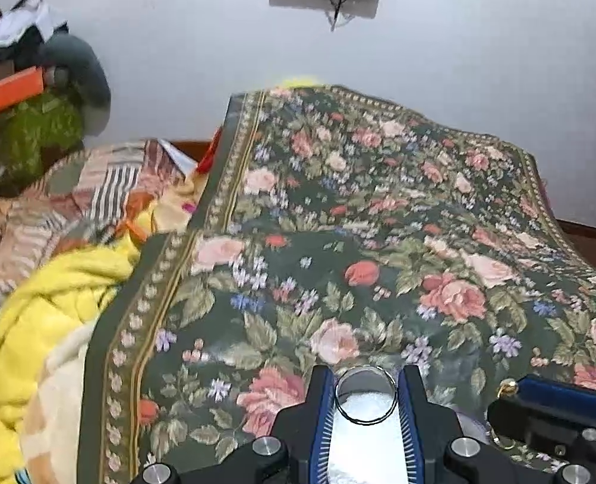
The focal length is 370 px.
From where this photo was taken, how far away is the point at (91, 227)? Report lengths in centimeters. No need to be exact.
71 centimeters.
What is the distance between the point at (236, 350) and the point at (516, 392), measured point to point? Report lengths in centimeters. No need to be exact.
My estimate is 18 centimeters.
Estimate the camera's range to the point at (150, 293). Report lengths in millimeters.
294 millimeters, roughly.
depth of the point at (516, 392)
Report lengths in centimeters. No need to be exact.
About 13 centimeters from the camera.
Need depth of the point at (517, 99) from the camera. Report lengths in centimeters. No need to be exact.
Roughly 137 centimeters from the viewpoint.
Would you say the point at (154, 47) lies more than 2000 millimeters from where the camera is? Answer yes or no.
no
